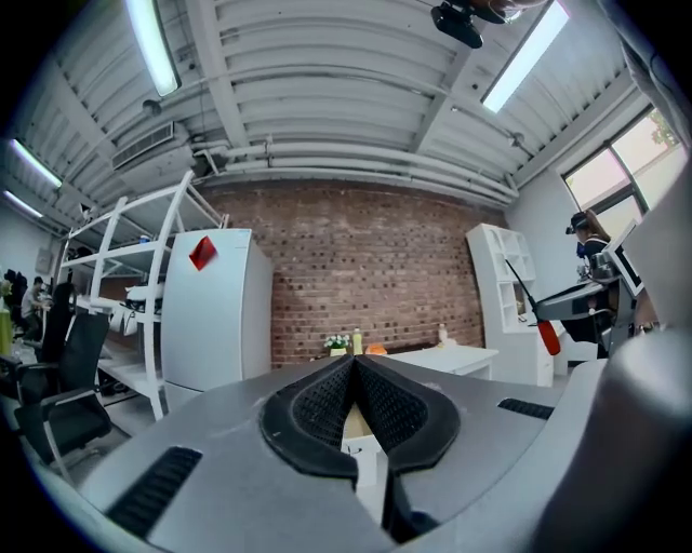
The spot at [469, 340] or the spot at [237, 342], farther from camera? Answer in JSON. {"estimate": "spot at [469, 340]"}
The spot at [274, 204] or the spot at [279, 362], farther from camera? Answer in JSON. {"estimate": "spot at [274, 204]"}
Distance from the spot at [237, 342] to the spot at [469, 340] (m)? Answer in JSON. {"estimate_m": 1.98}
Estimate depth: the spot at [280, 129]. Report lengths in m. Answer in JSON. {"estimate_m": 1.31}
